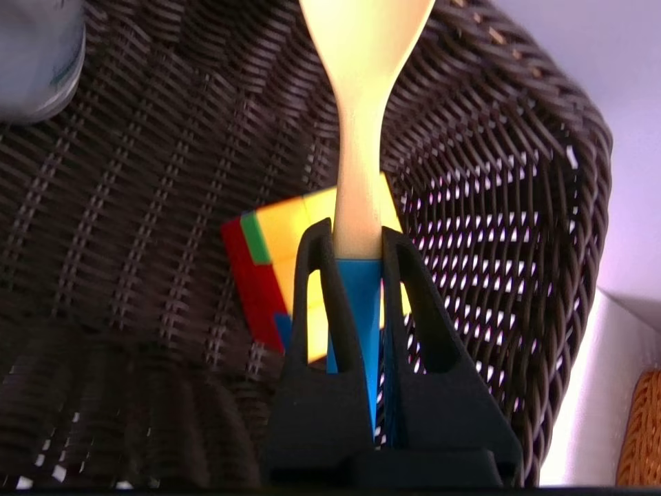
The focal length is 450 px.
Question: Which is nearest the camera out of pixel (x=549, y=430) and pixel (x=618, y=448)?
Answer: pixel (x=549, y=430)

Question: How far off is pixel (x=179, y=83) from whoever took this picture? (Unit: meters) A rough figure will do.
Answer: about 0.20 meters

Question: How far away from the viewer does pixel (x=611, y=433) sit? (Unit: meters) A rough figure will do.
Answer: about 0.35 meters

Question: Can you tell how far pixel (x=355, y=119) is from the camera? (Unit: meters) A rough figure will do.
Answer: about 0.12 meters

